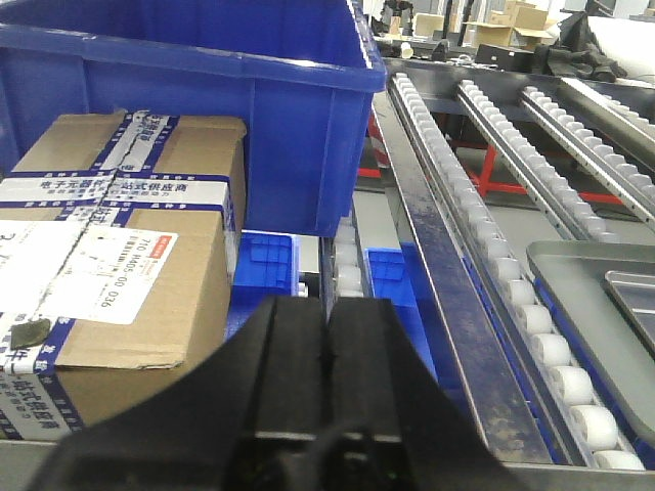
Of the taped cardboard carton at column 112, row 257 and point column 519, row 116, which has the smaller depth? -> the taped cardboard carton at column 112, row 257
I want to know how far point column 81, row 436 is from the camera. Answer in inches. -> 2.5 inches
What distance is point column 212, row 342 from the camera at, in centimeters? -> 30.6 centimeters
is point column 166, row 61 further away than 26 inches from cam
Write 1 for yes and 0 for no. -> 0
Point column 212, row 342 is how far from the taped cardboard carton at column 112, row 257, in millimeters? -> 77 millimeters
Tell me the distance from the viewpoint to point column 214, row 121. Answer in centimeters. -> 42.2 centimeters
